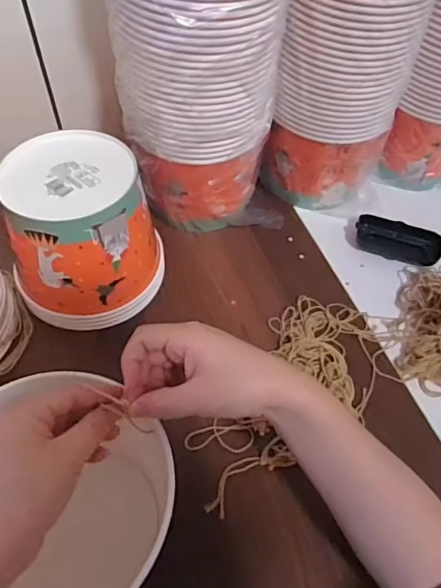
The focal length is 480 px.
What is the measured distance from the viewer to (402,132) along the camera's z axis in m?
0.612

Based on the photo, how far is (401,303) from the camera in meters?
0.577

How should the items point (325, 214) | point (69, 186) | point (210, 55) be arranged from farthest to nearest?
1. point (325, 214)
2. point (69, 186)
3. point (210, 55)

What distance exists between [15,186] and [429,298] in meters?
0.460

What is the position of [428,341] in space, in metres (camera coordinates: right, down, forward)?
(0.231, 0.051, 0.526)

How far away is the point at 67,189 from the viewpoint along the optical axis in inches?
18.15

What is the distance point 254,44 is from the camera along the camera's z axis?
397 mm

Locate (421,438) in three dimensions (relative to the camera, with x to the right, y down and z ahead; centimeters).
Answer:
(20.9, 14.6, 50.3)

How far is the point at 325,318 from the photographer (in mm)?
554

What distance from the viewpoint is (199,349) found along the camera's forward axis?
0.327 m

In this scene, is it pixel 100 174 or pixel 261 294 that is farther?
pixel 261 294

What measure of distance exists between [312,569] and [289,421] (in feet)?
0.556

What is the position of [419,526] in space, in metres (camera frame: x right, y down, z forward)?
(0.139, 0.160, 0.346)

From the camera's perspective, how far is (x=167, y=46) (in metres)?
0.397

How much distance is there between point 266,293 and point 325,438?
26.3 cm

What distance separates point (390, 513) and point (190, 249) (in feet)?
1.221

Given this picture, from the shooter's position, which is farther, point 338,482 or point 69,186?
point 69,186

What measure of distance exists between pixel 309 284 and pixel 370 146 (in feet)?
0.617

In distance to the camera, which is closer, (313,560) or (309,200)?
(313,560)

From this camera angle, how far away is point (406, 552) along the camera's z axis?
0.350 metres

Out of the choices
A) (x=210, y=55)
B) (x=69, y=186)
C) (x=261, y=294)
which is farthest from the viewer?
(x=261, y=294)

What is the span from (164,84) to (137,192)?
0.106 meters

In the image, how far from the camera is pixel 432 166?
64.1 centimetres
